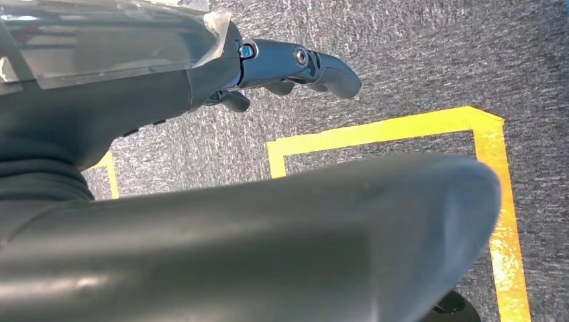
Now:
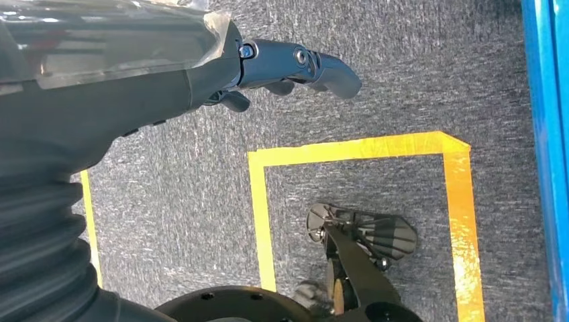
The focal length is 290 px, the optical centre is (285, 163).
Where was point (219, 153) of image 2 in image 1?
[238, 145]
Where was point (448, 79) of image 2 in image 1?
[475, 49]
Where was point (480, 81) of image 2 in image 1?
[512, 48]
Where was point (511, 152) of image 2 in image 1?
[552, 123]
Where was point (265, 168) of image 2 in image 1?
[285, 157]
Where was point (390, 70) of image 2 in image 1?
[410, 46]
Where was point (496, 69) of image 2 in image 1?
[531, 33]
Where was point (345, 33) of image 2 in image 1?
[361, 12]
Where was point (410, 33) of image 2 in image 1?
[431, 4]
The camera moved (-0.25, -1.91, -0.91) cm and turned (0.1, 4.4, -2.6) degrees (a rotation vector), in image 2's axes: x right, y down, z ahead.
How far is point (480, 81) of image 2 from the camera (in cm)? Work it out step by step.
Match in image 1: (512, 48)
Lens distortion: small
Corrected for the turn = (512, 48) rotated by (-0.1, -4.4, 2.6) degrees = (483, 64)
Shift in y = 64 - 81 = -17 px
Pixels from centre = 64 - 163 = -99 px
Depth = (focal length · move down - pixels from centre · move ahead) / shift = (290 · (-1.91) - (-99) · (-0.91)) / (-17) = (-553.9 - 90.09) / (-17) = -643.99 / (-17) = 37.9 cm
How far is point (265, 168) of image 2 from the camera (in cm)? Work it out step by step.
Match in image 1: (285, 157)
Lens distortion: small
Corrected for the turn = (285, 157) rotated by (-0.1, -4.4, 2.6) degrees = (263, 157)
Shift in y = 157 - 168 = -11 px
Pixels from centre = 157 - 163 = -6 px
Depth = (focal length · move down - pixels from centre · move ahead) / shift = (290 · (-1.91) - (-6) · (-0.91)) / (-11) = (-553.9 - 5.46) / (-11) = -559.36 / (-11) = 50.9 cm
